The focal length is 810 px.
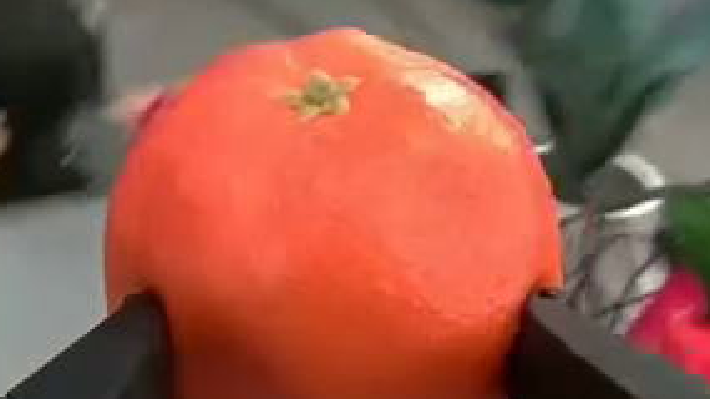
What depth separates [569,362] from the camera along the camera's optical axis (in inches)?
3.48

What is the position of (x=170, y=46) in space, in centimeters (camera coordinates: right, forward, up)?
(-71.2, 307.3, 58.9)

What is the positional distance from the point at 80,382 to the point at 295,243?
3.0 centimetres

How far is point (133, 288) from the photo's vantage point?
0.345ft

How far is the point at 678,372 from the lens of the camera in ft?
0.274

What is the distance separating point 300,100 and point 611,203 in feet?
1.463

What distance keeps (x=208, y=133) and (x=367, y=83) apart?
22mm

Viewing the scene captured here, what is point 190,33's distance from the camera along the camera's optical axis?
3.207 meters

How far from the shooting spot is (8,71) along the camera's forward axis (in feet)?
1.775

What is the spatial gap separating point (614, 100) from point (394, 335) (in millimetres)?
406

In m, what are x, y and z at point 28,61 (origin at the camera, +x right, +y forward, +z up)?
(-0.225, 0.541, 0.095)

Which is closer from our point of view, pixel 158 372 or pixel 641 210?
pixel 158 372

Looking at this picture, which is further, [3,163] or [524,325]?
[3,163]

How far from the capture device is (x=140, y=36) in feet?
10.398

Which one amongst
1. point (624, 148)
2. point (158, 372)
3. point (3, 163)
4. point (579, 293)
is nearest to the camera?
point (158, 372)

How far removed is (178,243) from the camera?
10.0cm

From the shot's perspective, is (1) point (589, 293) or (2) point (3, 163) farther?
(2) point (3, 163)

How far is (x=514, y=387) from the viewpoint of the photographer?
0.103 metres

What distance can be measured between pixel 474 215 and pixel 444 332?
0.049ft

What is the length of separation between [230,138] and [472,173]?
0.031 meters

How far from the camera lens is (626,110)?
471 millimetres

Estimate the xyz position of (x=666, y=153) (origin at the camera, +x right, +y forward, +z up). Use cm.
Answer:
(90.7, 247.0, 13.6)

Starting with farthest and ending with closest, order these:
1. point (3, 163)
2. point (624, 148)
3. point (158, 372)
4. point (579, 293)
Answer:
point (3, 163) → point (624, 148) → point (579, 293) → point (158, 372)
